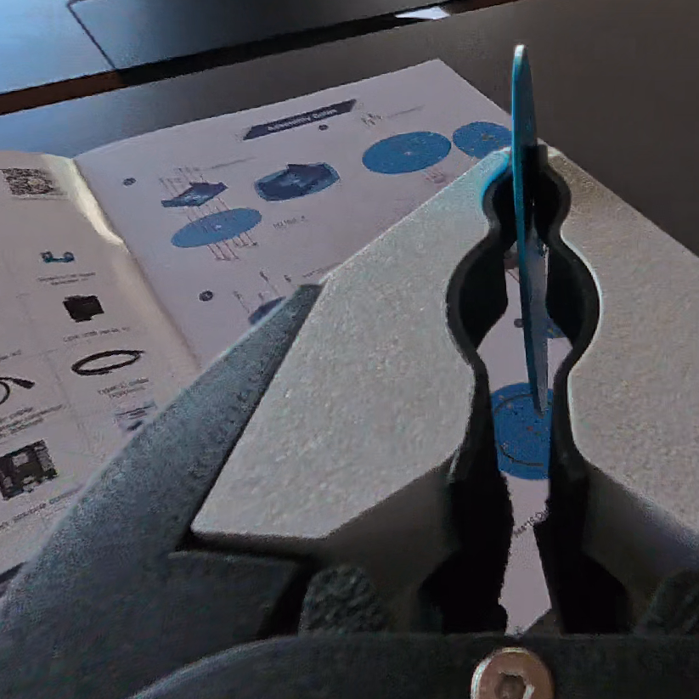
> For this image, is the camera closer to the point at (628, 85) or not, when compared with the point at (389, 459)? Write 1 for yes and 0 for no.
0
> I want to know how far the point at (321, 512) is from the camera. In inches, please. No need to be exact.
3 in
> what's the real distance the point at (628, 85) to the point at (296, 502)
In inches, please. No need to be exact.
16 in
> From the camera's point of view, is the point at (667, 475) or the point at (402, 355) farther away?
the point at (402, 355)
> How far away does the point at (296, 502) sit from the point where this was shot, in inches? No need to be exact.
3 in
